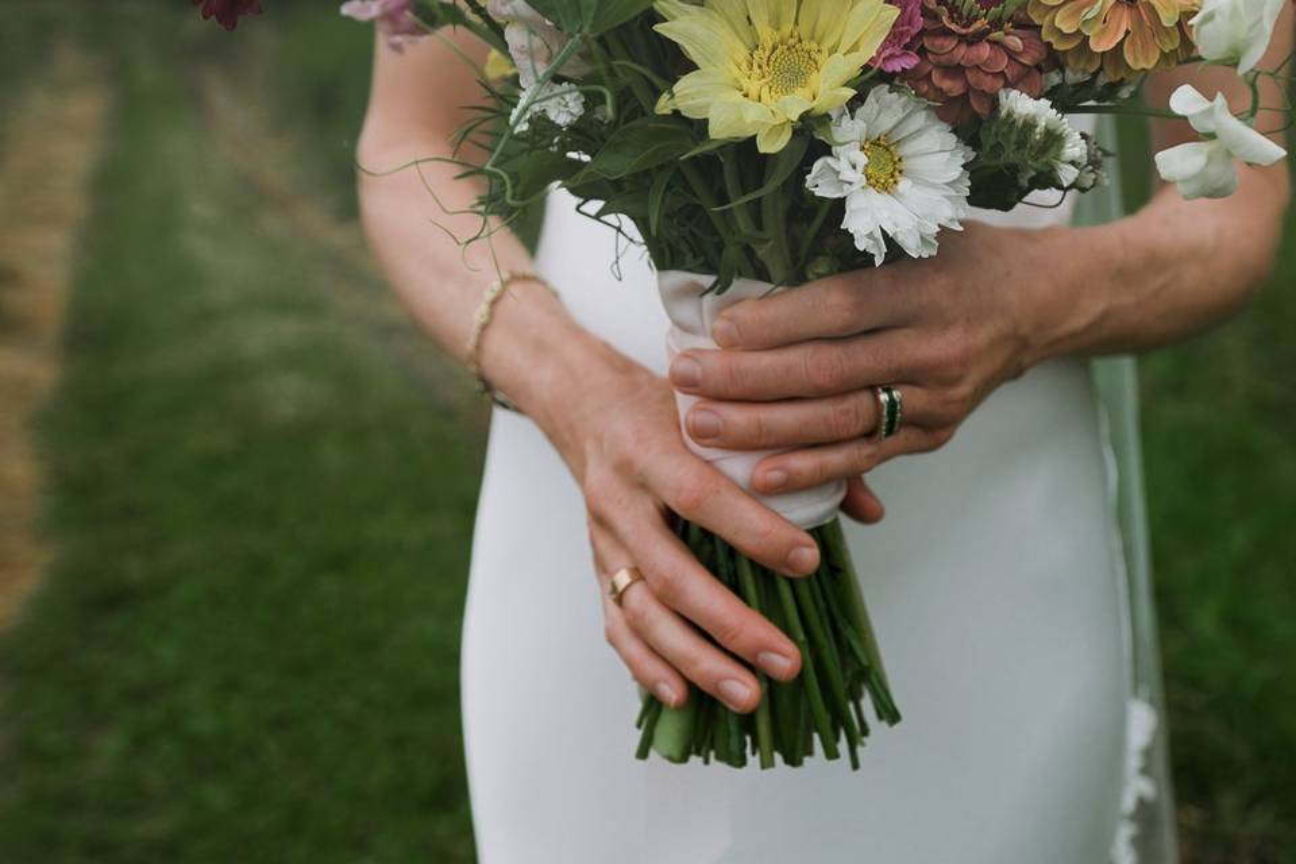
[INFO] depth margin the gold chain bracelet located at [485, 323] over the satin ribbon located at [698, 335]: 139 mm
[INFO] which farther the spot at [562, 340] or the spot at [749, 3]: the spot at [562, 340]
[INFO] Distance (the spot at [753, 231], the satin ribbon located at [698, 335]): 82 mm
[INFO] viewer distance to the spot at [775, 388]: 878 mm
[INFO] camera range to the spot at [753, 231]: 829 mm
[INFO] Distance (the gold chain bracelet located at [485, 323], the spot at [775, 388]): 209 mm
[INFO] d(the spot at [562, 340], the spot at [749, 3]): 260 mm
